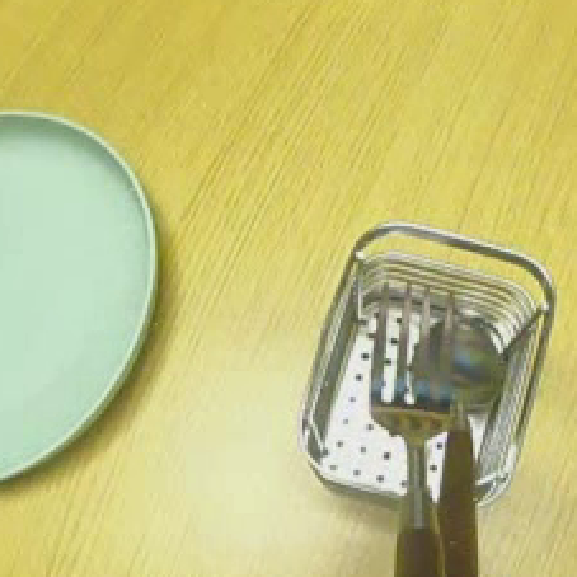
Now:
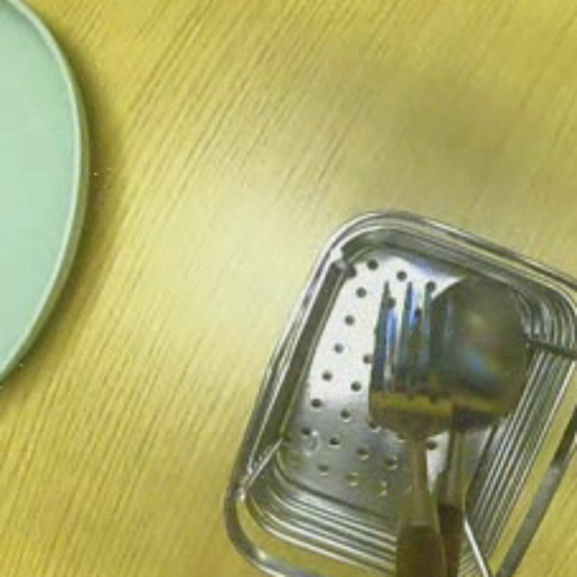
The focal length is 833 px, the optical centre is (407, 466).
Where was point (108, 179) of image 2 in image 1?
[169, 272]
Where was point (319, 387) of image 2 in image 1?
[344, 409]
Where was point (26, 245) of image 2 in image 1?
[105, 328]
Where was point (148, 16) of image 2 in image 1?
[185, 154]
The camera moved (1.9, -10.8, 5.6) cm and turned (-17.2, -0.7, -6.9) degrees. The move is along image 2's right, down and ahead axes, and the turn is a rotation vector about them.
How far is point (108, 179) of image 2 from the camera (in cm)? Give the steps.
Same point in image 1: (169, 272)
Lens distortion: too large to triangulate
Depth ~ 28.4 cm
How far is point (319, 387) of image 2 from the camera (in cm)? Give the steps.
Same point in image 1: (344, 409)
Lens distortion: too large to triangulate
Depth ~ 28.3 cm
